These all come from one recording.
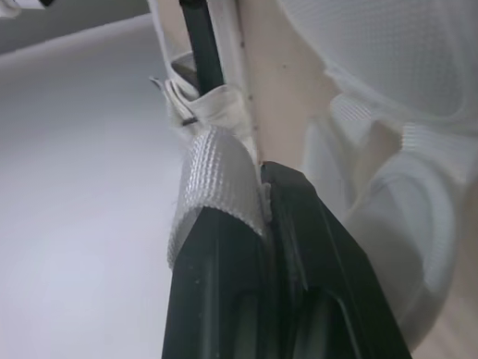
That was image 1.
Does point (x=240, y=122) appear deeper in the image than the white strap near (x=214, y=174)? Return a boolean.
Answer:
True
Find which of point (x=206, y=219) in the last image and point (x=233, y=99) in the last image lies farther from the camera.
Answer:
It would be point (x=233, y=99) in the last image.
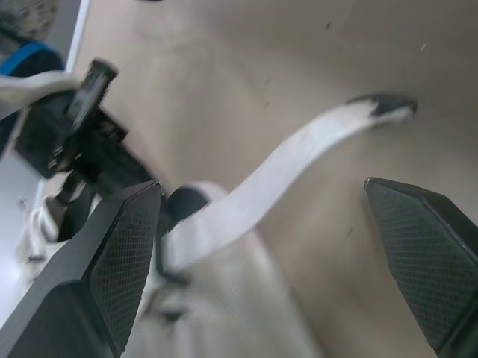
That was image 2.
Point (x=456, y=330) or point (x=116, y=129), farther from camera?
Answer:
I think point (x=116, y=129).
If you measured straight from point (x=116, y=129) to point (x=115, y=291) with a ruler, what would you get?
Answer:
About 16.3 centimetres apart.
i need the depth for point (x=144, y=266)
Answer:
Close to 8.1 centimetres.
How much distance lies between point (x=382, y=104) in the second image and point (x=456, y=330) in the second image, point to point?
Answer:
Roughly 8.7 centimetres.
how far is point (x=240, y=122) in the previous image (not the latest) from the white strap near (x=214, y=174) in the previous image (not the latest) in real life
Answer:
About 32.4 centimetres apart.
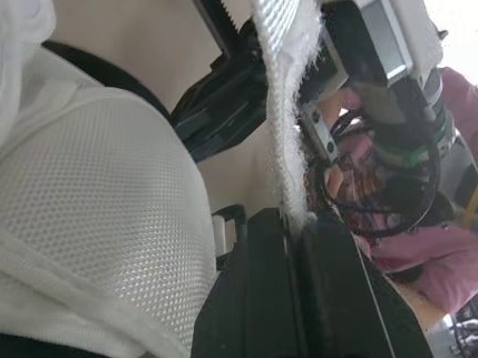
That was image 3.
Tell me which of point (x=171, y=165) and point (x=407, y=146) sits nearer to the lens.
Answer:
I'd say point (x=171, y=165).
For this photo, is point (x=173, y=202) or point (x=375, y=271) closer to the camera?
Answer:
Point (x=375, y=271), I think.
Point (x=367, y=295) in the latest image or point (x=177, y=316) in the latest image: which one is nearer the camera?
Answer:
Point (x=367, y=295) in the latest image is nearer the lens.
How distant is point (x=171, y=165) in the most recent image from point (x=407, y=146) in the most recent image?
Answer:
I'd say 17.8 centimetres.
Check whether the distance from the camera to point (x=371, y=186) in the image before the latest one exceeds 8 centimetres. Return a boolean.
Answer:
True
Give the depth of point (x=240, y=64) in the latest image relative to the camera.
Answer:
I'd say 22.8 centimetres.
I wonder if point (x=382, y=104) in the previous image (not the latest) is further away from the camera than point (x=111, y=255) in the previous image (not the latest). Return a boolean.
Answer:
True
